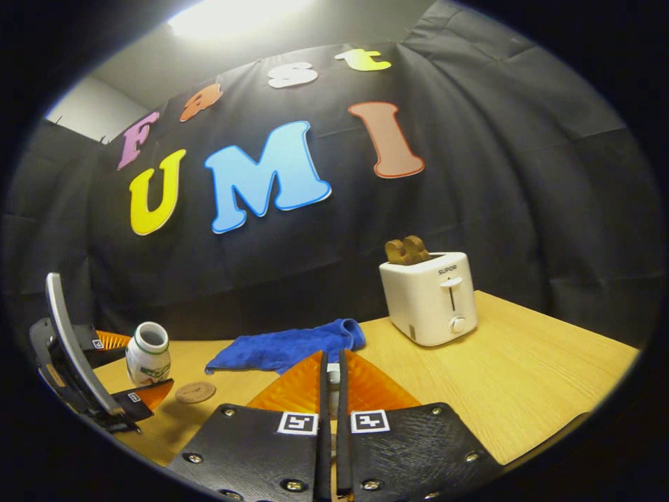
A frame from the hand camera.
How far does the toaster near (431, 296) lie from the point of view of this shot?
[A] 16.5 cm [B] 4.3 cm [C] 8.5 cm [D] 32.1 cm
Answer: [D] 32.1 cm
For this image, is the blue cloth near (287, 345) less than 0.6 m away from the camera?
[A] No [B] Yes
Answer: [B] Yes
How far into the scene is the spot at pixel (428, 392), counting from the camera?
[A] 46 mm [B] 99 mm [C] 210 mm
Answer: [C] 210 mm
